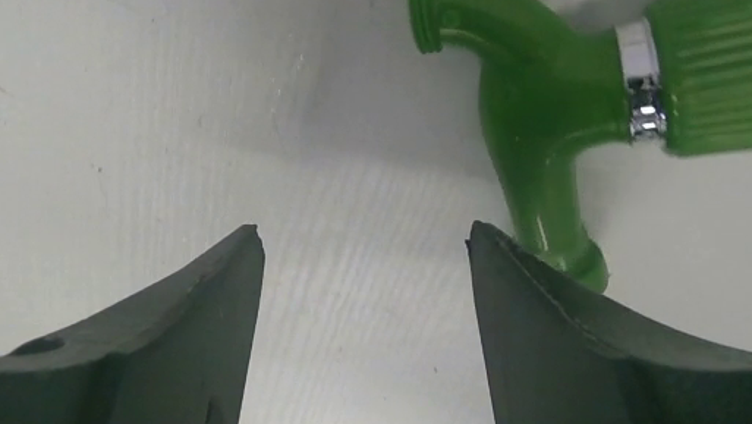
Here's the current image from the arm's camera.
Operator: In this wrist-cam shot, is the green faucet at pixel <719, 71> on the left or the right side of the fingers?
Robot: right
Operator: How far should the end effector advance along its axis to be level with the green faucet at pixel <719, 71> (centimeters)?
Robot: 0.8 centimeters
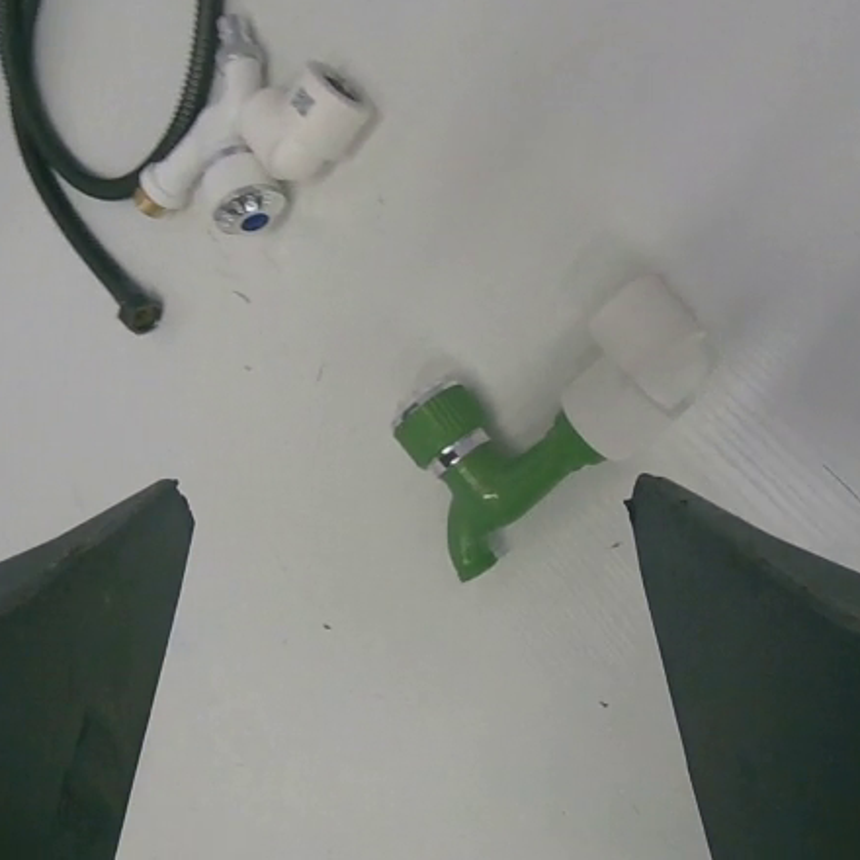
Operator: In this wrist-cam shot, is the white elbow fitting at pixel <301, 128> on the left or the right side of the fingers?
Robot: left
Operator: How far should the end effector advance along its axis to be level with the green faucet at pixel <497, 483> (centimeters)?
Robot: 9.9 centimeters
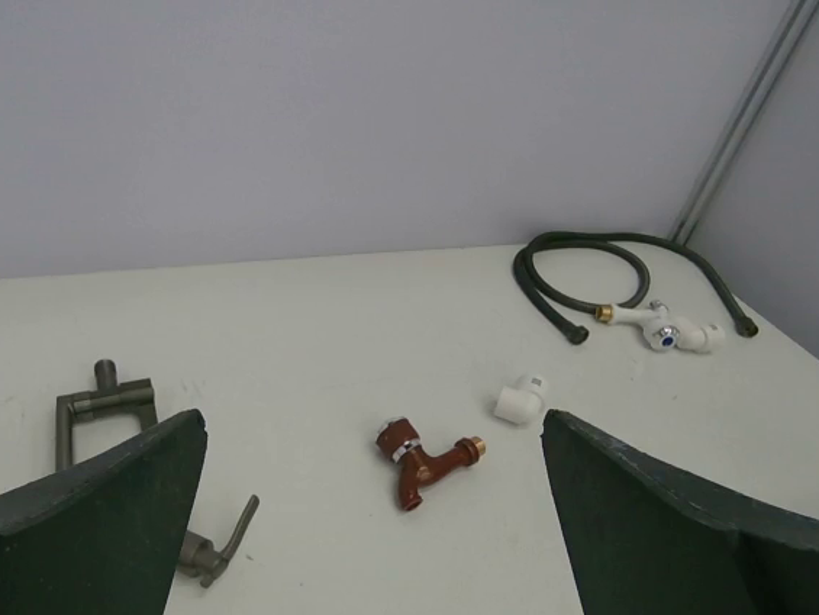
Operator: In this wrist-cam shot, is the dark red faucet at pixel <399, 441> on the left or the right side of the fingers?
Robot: right
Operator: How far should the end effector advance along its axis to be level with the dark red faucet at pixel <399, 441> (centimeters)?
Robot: 19.0 centimeters
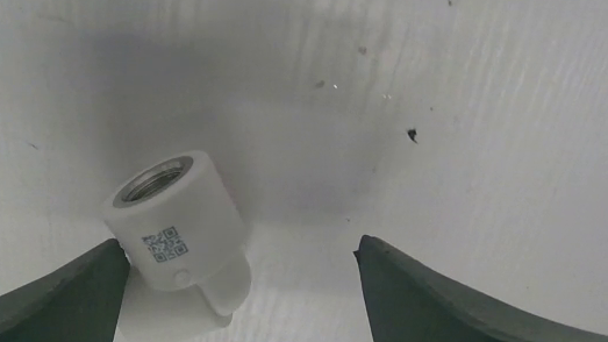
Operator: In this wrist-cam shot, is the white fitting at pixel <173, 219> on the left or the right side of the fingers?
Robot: left
